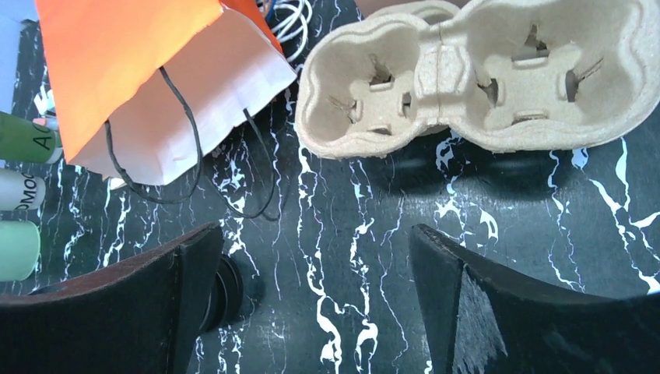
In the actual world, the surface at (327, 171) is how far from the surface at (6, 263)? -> Roughly 58 centimeters
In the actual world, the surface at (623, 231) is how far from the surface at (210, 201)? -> Roughly 42 centimeters
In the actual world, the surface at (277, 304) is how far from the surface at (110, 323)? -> Roughly 31 centimeters
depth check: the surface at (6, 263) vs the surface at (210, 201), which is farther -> The surface at (6, 263)
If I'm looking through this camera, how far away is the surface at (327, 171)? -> Roughly 37 centimeters
